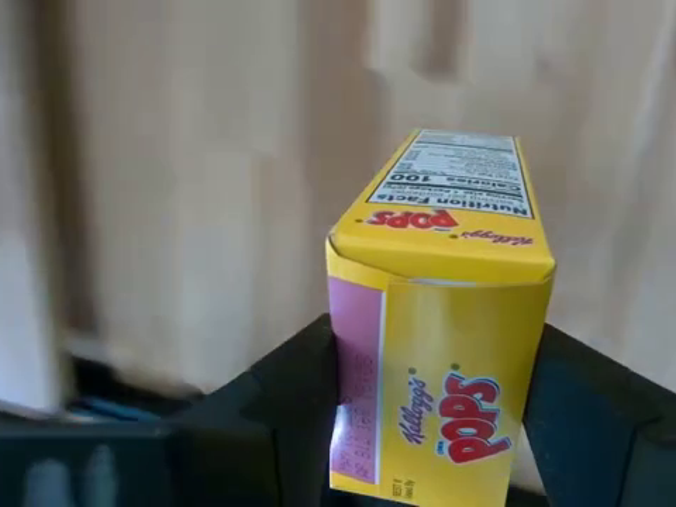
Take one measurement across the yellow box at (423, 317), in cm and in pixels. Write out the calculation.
True size ≈ 3.9 cm
Edge pixels: (331, 315), (542, 320)
Size in pixels = √((542 − 331)² + (320 − 315)²) = 211 px
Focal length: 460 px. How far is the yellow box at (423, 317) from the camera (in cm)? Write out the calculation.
Depth = focal length × true size / size in pixels = 460 × 3.9 / 211 = 8.5 cm
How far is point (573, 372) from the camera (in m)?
0.076
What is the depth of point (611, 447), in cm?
6.5
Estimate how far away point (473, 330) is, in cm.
8.3
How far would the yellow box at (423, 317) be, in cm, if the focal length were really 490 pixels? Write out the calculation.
Depth = focal length × true size / size in pixels = 490 × 3.9 / 211 = 9.1 cm
